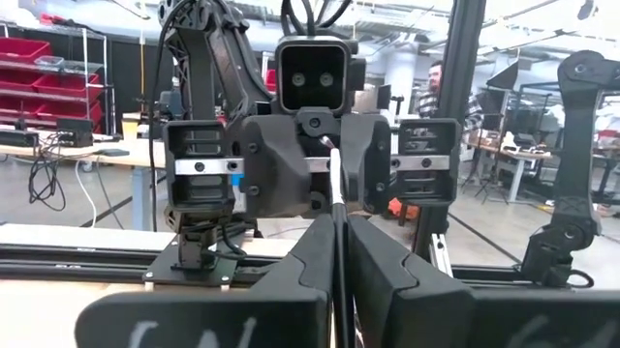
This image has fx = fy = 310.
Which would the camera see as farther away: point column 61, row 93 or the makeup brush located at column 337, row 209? Point column 61, row 93 sits farther back.
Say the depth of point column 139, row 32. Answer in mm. 3820 millimeters from the camera.
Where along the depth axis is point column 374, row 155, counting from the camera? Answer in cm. 18.1 centimeters or so.
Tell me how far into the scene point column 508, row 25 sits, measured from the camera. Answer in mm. About 4080 millimeters.
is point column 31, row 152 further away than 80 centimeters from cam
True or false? true
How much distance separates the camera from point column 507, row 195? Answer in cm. Maybe 414.6 centimeters.
